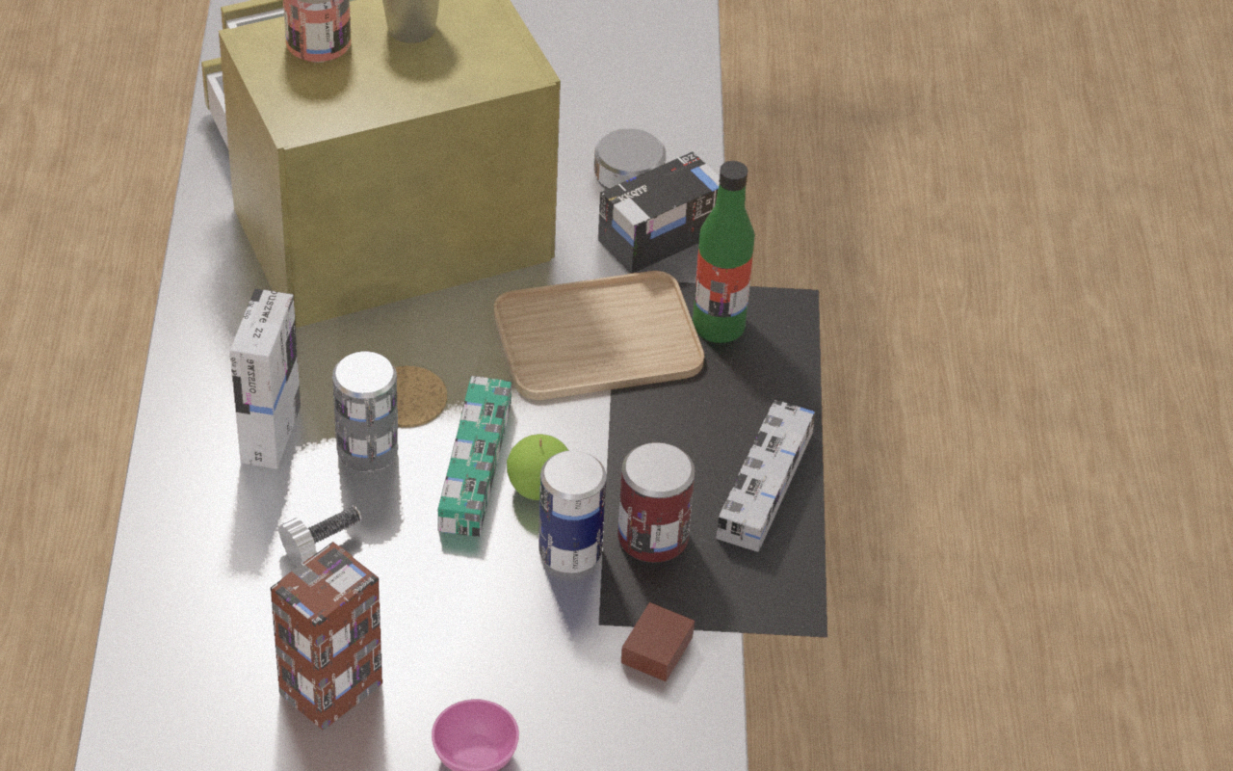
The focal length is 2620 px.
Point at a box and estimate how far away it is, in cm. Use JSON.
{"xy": [265, 378], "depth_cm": 267.6}
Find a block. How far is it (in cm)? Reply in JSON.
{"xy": [657, 642], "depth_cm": 260.2}
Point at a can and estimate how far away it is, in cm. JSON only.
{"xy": [365, 412], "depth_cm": 270.5}
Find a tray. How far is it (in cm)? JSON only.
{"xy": [597, 334], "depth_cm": 292.9}
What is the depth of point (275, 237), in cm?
286.9
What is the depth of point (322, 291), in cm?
289.9
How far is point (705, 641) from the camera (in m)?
2.639
